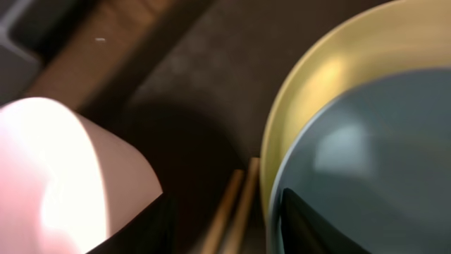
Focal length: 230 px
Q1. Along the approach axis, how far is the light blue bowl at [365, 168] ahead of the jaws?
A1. Approx. 0.8 inches.

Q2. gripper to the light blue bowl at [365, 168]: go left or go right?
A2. Right for the light blue bowl at [365, 168].

